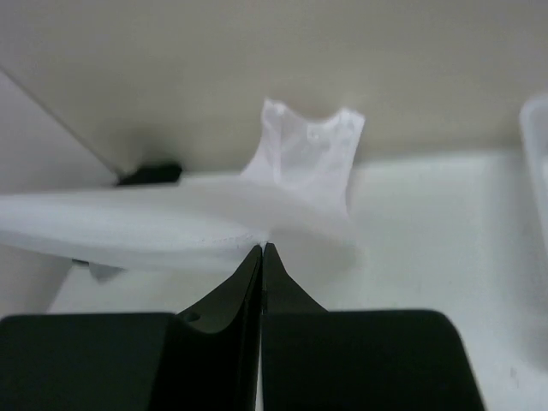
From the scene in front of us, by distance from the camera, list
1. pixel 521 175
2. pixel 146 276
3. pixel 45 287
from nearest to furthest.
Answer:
1. pixel 521 175
2. pixel 146 276
3. pixel 45 287

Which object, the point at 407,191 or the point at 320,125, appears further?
the point at 320,125

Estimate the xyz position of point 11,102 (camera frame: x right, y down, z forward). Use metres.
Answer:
(-0.589, -0.237, 0.743)

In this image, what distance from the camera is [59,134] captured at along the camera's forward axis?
84.6cm

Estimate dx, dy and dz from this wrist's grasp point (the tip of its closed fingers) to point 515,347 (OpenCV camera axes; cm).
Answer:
(30.1, 15.2, 26.2)

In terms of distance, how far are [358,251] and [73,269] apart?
64.2cm

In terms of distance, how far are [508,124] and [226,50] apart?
18.74 inches

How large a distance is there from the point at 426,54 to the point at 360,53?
9.2 centimetres

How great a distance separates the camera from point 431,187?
1.858 feet

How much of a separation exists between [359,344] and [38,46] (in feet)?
2.726

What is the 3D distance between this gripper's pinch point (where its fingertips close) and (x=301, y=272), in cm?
42.6

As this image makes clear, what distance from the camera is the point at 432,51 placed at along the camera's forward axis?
46.9cm

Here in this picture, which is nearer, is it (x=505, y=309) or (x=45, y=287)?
(x=505, y=309)

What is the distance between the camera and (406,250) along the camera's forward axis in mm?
523

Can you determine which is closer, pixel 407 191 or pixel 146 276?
pixel 407 191

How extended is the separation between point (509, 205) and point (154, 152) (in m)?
0.773

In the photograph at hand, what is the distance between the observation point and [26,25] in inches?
23.63

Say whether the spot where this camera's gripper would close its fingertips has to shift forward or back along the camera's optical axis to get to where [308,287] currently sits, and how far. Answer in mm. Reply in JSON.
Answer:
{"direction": "forward", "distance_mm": 398}

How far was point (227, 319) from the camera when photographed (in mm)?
73

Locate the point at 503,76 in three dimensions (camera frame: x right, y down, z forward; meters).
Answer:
(0.327, -0.189, 0.476)

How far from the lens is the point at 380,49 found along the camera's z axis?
0.483 metres

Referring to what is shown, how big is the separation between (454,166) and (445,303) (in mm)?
241

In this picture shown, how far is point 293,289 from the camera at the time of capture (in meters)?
0.094

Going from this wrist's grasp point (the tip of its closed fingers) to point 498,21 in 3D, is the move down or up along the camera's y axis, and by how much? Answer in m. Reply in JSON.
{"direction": "up", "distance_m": 0.253}

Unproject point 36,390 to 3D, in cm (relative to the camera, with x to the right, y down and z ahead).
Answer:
(-2.1, 1.6, 3.0)

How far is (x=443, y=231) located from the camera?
1.701 feet

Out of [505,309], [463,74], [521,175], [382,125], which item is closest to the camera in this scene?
[505,309]
